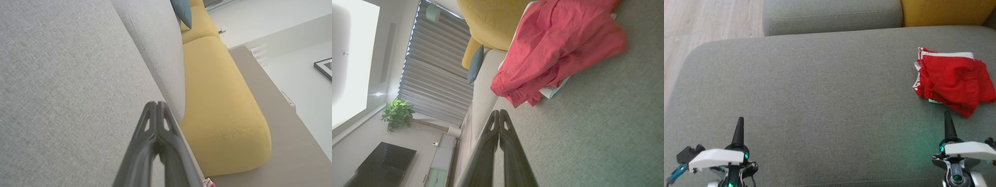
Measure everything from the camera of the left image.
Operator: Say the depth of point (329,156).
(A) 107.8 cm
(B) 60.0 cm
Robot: A
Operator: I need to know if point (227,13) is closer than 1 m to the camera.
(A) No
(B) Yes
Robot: A
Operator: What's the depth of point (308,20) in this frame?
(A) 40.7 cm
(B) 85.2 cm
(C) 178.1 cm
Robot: C
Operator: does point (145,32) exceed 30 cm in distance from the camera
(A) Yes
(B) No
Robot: A
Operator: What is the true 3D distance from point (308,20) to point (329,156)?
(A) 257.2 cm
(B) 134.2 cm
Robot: B
